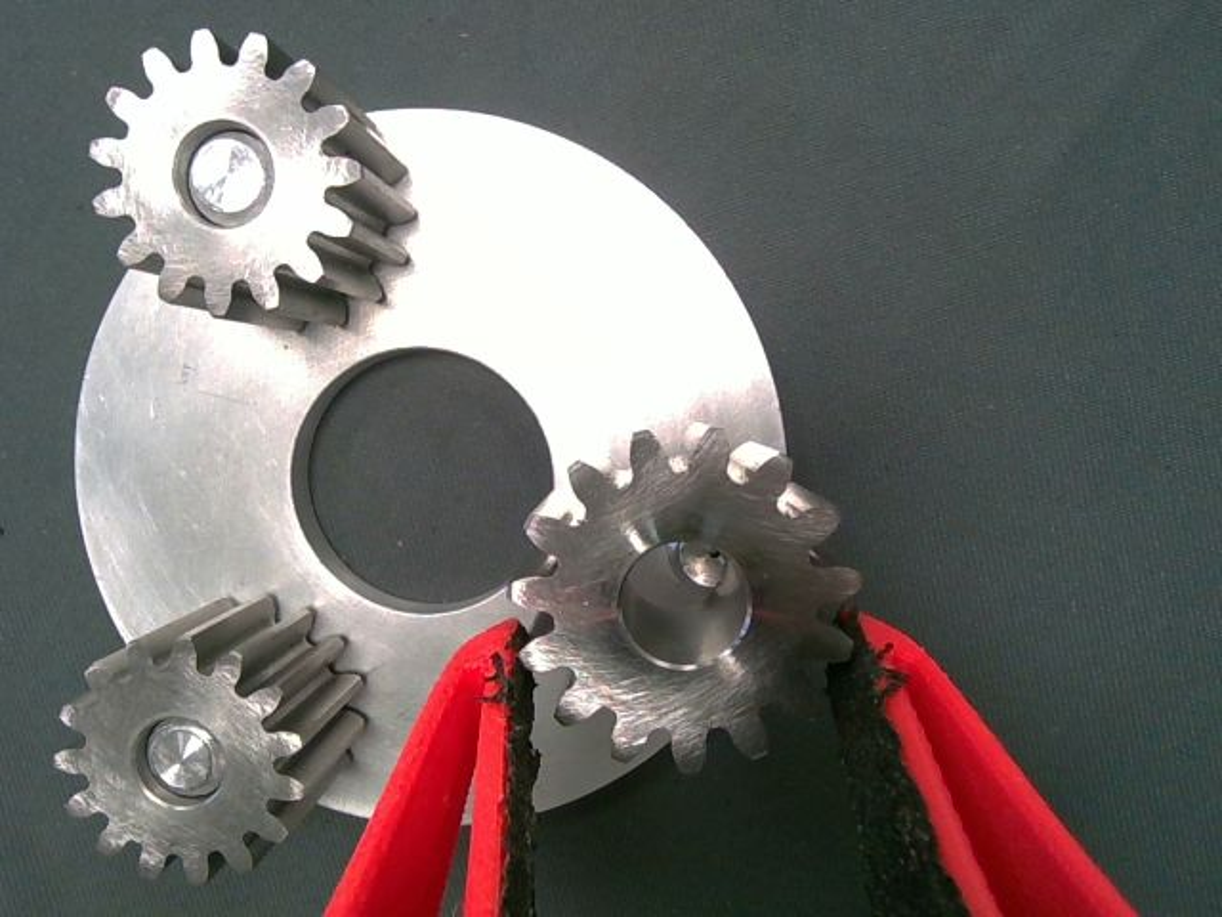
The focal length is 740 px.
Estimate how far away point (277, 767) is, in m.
0.117
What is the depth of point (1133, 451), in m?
0.138
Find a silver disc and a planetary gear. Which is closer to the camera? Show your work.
Silver disc: at (554, 276), depth ≈ 13.4 cm
Planetary gear: at (260, 190), depth ≈ 11.2 cm
Compare the depths: 11.2 < 13.4
Closer: planetary gear
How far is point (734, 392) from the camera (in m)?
0.135
